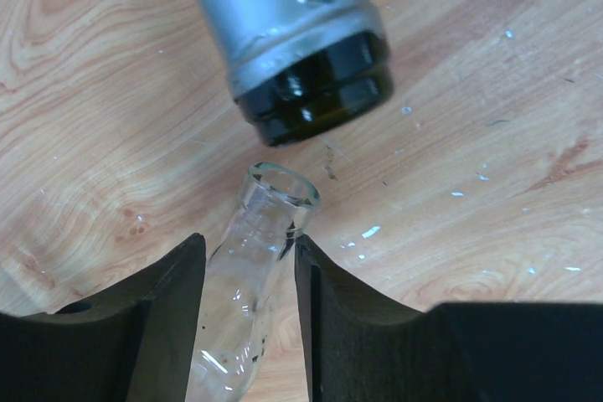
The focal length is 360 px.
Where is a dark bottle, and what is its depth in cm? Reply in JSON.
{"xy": [303, 48], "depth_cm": 5.4}
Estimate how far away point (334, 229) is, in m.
0.165
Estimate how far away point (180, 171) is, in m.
0.176
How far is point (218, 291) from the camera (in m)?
0.159
